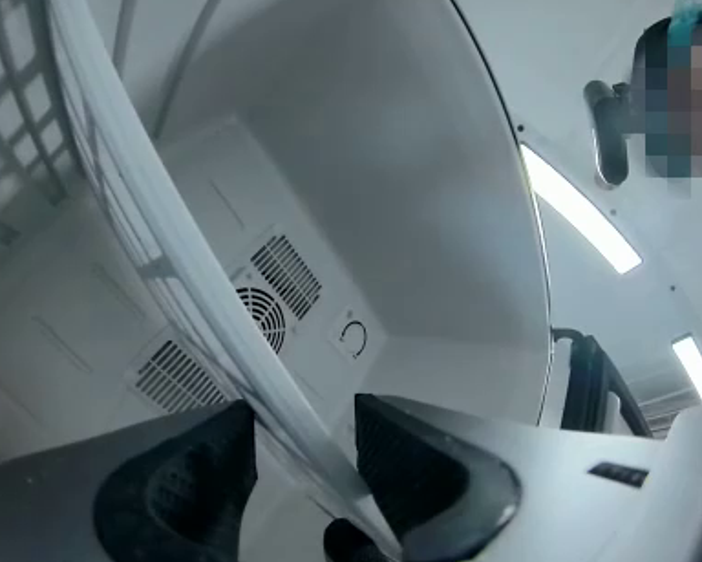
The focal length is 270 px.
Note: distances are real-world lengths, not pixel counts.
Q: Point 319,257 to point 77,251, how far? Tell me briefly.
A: About 23 cm, straight-line.
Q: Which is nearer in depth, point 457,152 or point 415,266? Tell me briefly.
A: Point 457,152, it seems.
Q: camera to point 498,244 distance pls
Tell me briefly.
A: I'd say 21 cm.
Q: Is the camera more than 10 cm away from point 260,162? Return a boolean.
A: True
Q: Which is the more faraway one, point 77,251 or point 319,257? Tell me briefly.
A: Point 319,257 sits farther back.
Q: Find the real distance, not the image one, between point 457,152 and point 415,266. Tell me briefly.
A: Somewhere around 12 cm.
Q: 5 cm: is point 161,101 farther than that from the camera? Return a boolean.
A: True
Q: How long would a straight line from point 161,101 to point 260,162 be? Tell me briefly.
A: 13 cm or so.
